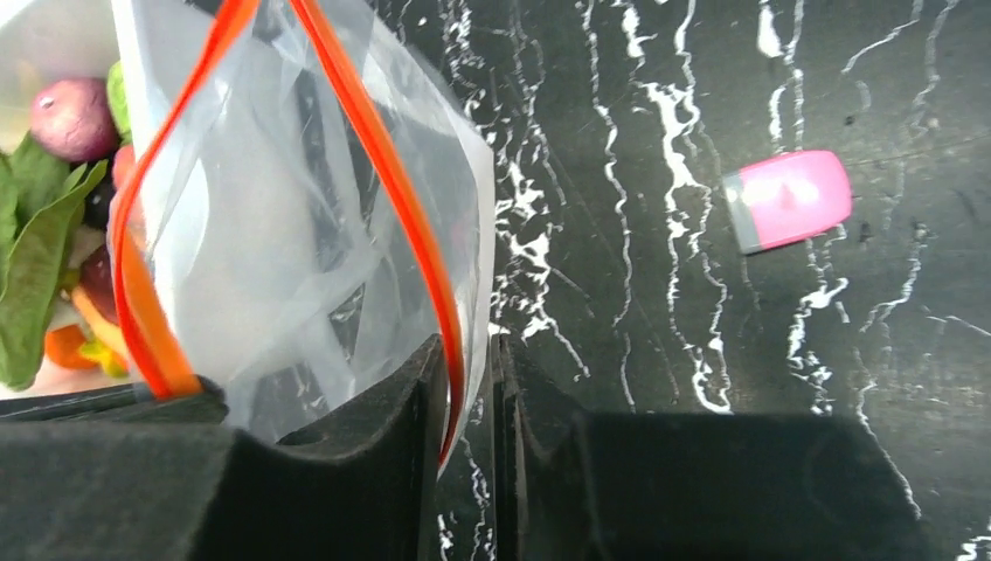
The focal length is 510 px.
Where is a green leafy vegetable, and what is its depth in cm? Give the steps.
Location: (111, 90)
Endpoints: (112, 65), (124, 143)
Apparent span = sqrt((124 - 112)^2 + (143 - 65)^2) = 79 px
Actual span: about 5.5 cm
Distance from the camera = focal length * actual span / apparent span = 510 * 5.5 / 79 = 35.5 cm
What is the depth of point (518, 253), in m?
0.340
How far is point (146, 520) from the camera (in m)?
0.030
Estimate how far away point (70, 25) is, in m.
0.370
